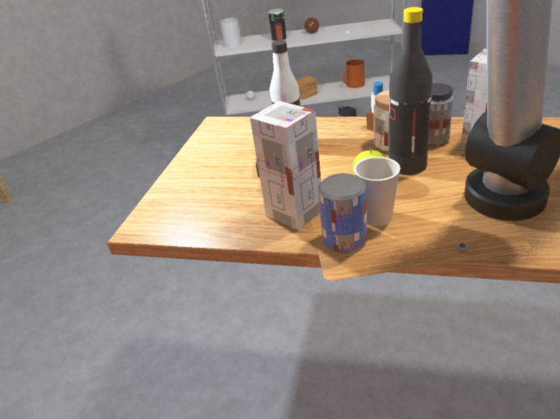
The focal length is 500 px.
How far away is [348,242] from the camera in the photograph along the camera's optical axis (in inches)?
30.68

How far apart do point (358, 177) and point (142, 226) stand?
413mm

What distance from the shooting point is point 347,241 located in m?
0.778

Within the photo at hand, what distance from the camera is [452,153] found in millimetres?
1006

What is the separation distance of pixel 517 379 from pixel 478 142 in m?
1.138

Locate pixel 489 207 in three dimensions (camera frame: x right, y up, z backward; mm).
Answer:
(349, 4, -811)

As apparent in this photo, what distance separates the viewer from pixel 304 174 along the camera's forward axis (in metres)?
0.819

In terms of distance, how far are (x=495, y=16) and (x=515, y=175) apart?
0.253 metres

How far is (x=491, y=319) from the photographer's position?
1.809m

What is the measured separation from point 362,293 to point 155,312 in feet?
2.781

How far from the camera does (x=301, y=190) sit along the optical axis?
82.6 centimetres

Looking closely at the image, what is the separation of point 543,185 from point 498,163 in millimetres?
113

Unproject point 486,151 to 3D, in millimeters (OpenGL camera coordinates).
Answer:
(334, 93, -788)

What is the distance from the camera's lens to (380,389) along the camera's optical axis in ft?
5.355

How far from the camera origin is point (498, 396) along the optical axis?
1.556 metres

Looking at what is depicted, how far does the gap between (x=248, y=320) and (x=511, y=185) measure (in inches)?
53.00

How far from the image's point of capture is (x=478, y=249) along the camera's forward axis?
76.4 centimetres

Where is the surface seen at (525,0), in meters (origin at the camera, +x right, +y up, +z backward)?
(0.305, 0.260, -0.601)
